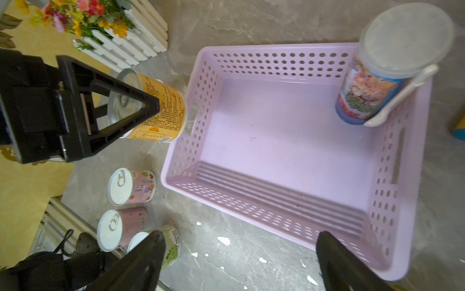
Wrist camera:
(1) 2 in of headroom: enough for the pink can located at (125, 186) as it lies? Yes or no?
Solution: no
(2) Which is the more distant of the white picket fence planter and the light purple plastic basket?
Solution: the white picket fence planter
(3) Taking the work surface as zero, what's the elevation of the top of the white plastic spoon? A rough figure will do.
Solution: 6 in
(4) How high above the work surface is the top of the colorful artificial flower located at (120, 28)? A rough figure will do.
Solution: 5 in
